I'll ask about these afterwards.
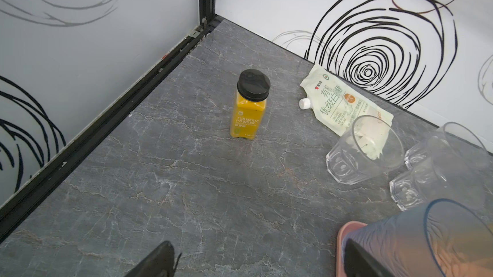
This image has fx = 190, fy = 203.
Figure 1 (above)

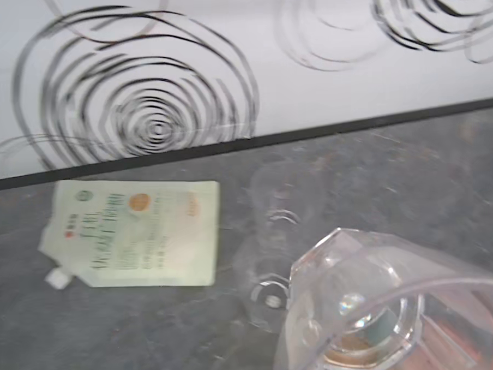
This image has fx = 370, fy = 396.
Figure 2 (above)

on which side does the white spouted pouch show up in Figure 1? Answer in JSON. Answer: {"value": "right"}
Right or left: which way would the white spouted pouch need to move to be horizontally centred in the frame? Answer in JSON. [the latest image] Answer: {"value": "right"}
